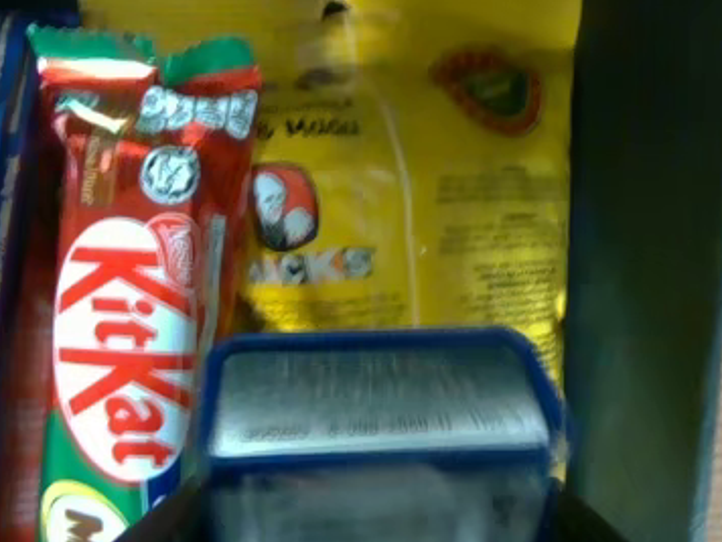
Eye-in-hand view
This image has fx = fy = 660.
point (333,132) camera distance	12.6 centimeters
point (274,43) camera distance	13.3 centimeters
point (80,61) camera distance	10.8 centimeters
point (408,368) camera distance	7.8 centimeters
